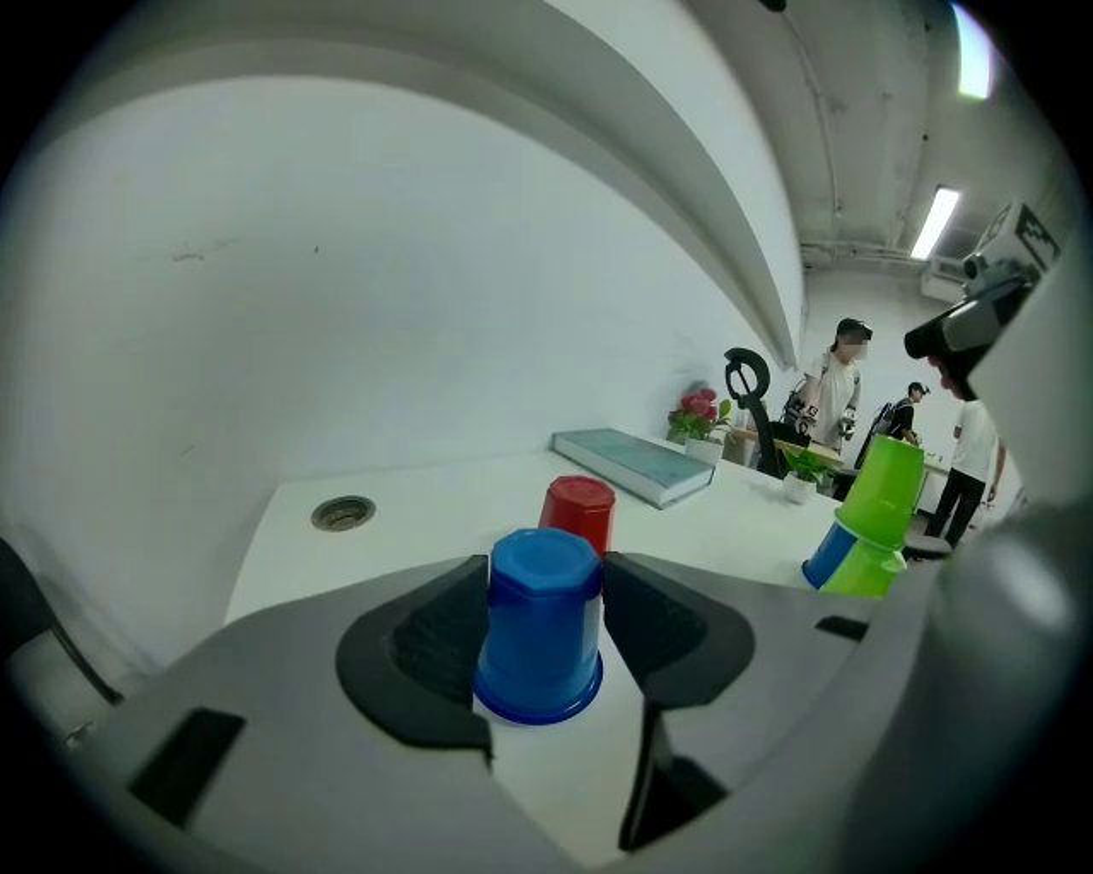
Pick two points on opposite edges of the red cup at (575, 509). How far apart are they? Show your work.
Physical span ≈ 4.9 cm
Endpoints: (544, 499), (612, 522)
Apparent span = √((612 - 544)² + (522 - 499)²) = 72 px
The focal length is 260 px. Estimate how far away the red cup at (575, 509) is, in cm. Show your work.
Depth = focal length · physical span / apparent span = 260 · 4.9 / 72 = 17.7 cm
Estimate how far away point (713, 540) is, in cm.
24.9
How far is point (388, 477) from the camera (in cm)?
31.1
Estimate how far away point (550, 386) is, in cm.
46.3
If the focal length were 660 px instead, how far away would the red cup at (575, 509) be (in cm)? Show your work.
Depth = focal length · physical span / apparent span = 660 · 4.9 / 72 = 44.9 cm
